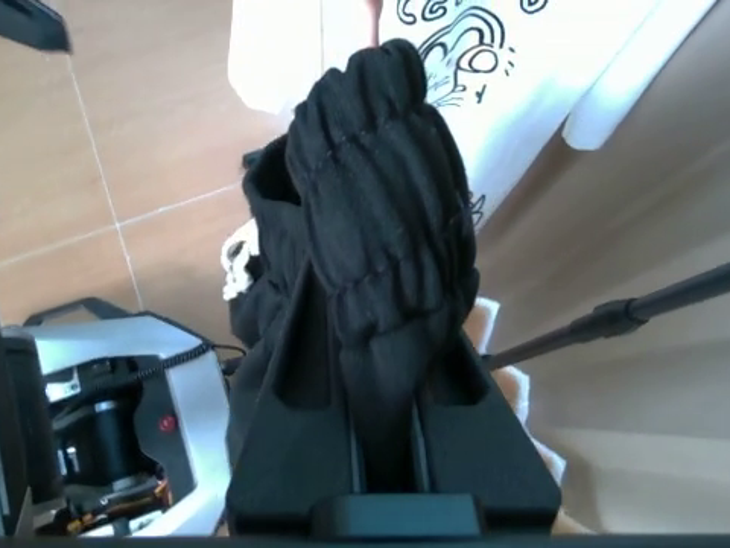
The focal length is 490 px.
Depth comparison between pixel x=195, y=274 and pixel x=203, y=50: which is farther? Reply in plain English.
That's pixel x=203, y=50.
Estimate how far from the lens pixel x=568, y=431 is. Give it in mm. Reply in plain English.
1189 mm, roughly.
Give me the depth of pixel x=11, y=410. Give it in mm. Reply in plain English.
Maybe 380 mm.
